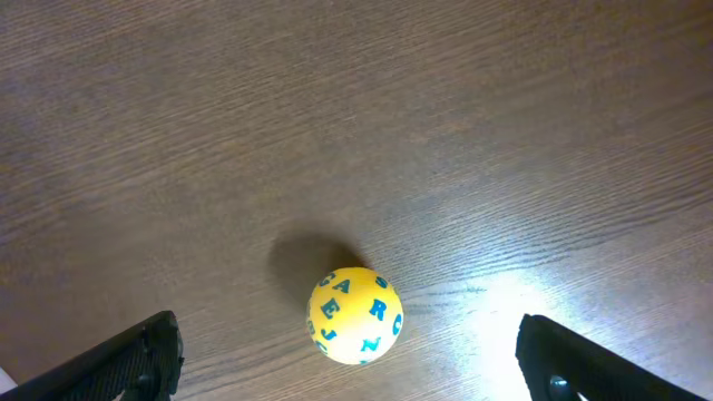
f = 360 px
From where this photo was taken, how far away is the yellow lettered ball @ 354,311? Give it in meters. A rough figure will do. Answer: 0.23 m
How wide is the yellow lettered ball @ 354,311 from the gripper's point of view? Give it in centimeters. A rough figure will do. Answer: 6 cm
